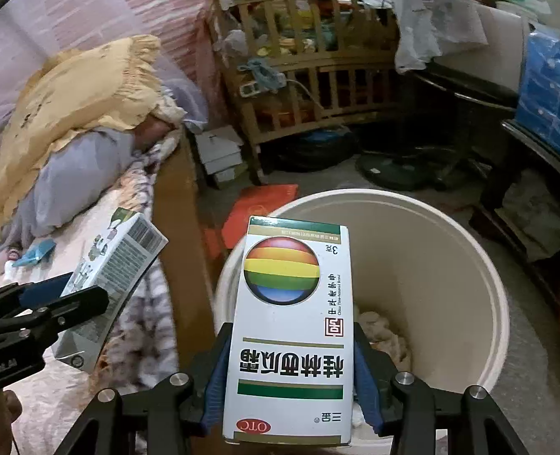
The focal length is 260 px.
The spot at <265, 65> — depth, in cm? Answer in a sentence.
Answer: The camera sees the spot at <265, 65> at a depth of 79.3 cm.
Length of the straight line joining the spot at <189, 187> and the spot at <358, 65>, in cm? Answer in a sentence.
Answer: From the spot at <189, 187> to the spot at <358, 65> it is 93.2 cm.
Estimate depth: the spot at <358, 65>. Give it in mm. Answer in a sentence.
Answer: The range from the camera to the spot at <358, 65> is 891 mm.
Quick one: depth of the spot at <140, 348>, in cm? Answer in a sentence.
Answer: The spot at <140, 348> appears at a camera distance of 17.3 cm.
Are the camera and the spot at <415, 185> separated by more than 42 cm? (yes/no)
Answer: yes
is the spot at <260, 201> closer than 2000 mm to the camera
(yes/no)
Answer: yes
